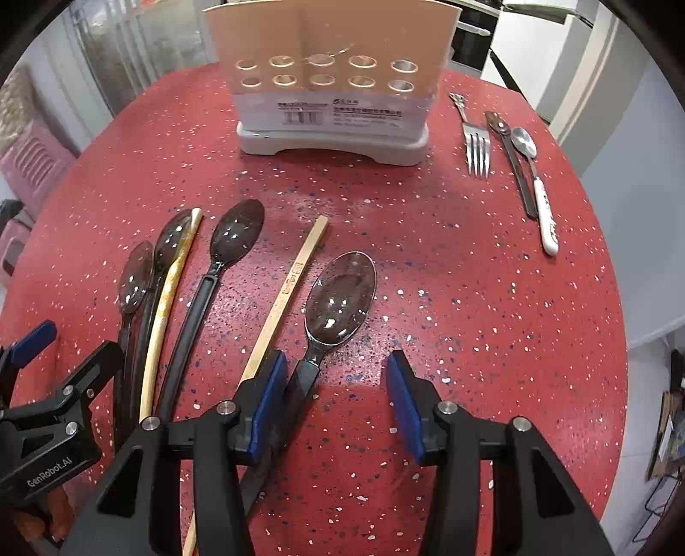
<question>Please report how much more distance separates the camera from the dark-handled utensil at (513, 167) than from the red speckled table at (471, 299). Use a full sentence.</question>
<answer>How much farther the dark-handled utensil at (513, 167) is than the red speckled table at (471, 299) from the camera: 0.044 meters.</answer>
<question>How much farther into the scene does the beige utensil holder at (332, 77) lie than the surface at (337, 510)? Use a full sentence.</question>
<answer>The distance from the camera to the beige utensil holder at (332, 77) minus the distance to the surface at (337, 510) comes out to 0.023 meters.</answer>
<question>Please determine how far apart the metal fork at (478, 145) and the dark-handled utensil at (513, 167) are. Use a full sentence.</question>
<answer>Going straight from the metal fork at (478, 145) to the dark-handled utensil at (513, 167) covers 0.045 meters.</answer>
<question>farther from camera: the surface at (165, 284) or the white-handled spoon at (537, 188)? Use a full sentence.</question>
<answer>In this photo, of the surface at (165, 284) and the white-handled spoon at (537, 188), the more distant one is the white-handled spoon at (537, 188).</answer>
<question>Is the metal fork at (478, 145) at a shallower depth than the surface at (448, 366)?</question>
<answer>No.</answer>
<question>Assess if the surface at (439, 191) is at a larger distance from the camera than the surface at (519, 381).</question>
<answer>Yes.</answer>
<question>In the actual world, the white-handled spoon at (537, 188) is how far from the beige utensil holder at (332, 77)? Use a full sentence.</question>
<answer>The segment joining the white-handled spoon at (537, 188) and the beige utensil holder at (332, 77) has a length of 0.192 meters.</answer>
